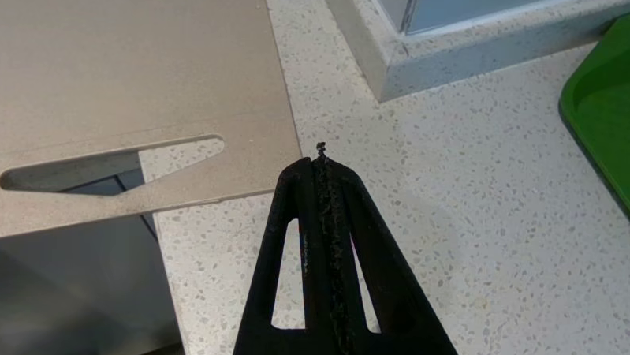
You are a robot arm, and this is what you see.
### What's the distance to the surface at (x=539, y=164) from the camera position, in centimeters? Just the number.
34.2

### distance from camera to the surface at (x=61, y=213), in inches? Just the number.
12.2

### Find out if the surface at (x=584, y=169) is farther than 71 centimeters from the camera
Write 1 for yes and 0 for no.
0

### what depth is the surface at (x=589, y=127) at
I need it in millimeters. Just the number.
357

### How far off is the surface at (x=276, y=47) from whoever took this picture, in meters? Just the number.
0.370

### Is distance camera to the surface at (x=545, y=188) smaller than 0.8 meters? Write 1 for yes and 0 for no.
1

